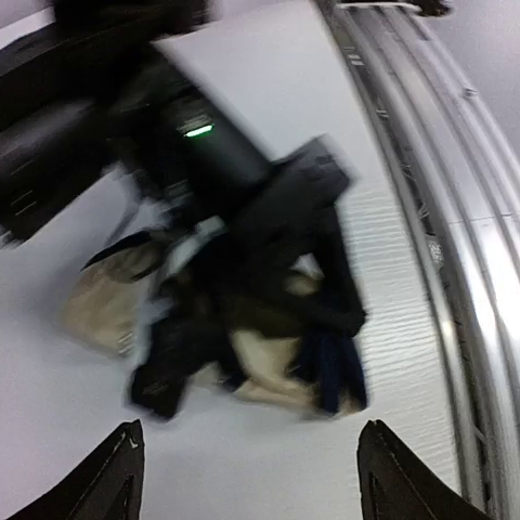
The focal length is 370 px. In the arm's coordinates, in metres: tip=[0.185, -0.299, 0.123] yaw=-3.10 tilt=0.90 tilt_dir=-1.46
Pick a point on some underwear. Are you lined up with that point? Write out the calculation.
Underwear: at (268, 368)
Where the gripper would land if lowered vertically: (269, 433)
Error right in the picture ≈ 0.000 m
Error up in the picture ≈ 0.038 m
Picture right, in the arm's axes = (cos(yaw), sin(yaw)) = (cos(-3.10), sin(-3.10)) = (-0.999, -0.042)
Picture up, in the arm's axes = (-sin(yaw), cos(yaw)) = (0.042, -0.999)
Move = error right × picture right + error up × picture up = 0.000 × (-0.999, -0.042) + 0.038 × (0.042, -0.999) = (0.002, -0.038) m
Target = tip + move = (0.185, -0.299) + (0.002, -0.038) = (0.187, -0.337) m
Distance to move = √(0.002² + (-0.038)²) = 0.038 m
Lined up (within 0.02 m)? 0.038 ≥ 0.02, so no
